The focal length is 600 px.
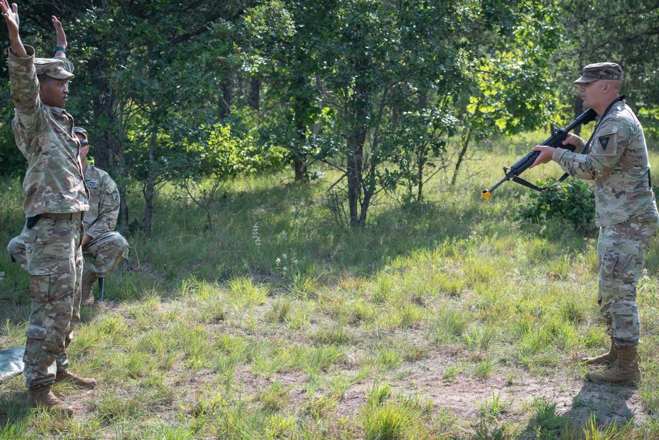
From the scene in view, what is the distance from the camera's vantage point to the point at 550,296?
538 cm

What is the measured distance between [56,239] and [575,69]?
11.3 m

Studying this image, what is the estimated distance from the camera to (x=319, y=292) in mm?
5633

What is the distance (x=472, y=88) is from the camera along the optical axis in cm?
884

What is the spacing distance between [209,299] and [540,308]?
2945 mm

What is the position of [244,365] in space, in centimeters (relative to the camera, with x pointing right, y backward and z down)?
(-60, -426, 104)

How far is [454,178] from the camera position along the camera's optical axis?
35.0ft

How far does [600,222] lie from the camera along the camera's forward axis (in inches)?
159

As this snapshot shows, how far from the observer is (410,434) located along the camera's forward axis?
130 inches

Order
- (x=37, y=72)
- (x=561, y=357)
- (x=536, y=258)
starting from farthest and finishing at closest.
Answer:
1. (x=536, y=258)
2. (x=561, y=357)
3. (x=37, y=72)

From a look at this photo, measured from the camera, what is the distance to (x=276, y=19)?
23.5 ft

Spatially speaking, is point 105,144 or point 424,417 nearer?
point 424,417

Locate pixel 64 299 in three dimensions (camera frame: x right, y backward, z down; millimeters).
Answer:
(-1577, -3547, 470)

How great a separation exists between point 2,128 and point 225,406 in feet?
24.3

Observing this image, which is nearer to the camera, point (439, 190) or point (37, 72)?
point (37, 72)

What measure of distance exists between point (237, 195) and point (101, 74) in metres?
3.68

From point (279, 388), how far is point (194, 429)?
654mm

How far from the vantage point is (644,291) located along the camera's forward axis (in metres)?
5.40

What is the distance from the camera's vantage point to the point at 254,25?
702 cm

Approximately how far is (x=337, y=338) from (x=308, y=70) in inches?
154

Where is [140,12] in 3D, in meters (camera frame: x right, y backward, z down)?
(-2.30, -7.24, -2.51)

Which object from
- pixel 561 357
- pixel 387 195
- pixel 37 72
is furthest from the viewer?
pixel 387 195

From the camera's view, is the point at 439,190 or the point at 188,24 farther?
the point at 439,190
